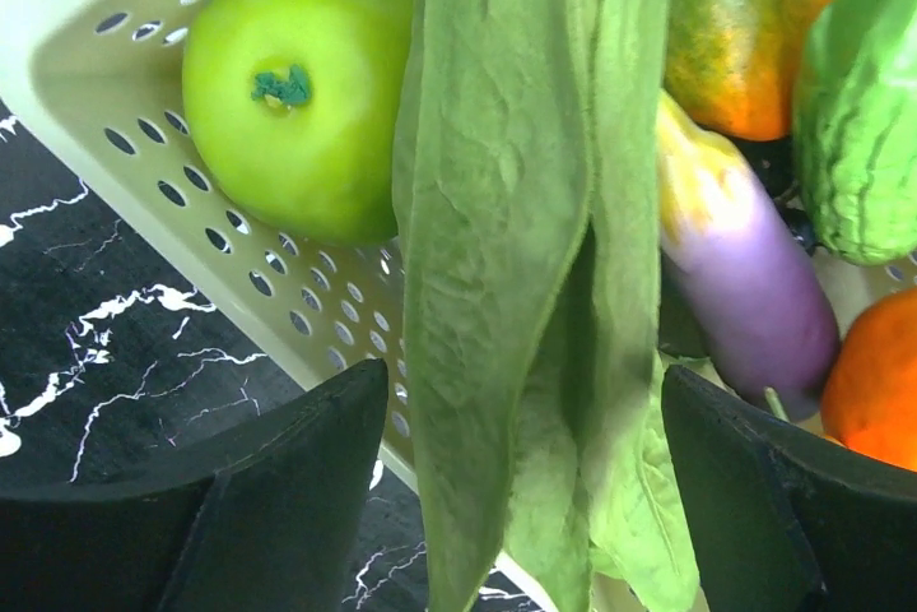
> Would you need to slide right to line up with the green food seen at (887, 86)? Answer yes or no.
Yes
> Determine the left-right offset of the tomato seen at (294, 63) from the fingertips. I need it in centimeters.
Left by 5.0cm
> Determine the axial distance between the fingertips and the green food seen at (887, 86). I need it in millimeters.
About 42mm
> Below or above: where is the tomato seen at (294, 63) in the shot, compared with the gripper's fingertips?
Above
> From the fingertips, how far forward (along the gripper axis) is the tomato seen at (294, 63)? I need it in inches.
About 1.5in
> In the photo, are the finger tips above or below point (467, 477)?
Above
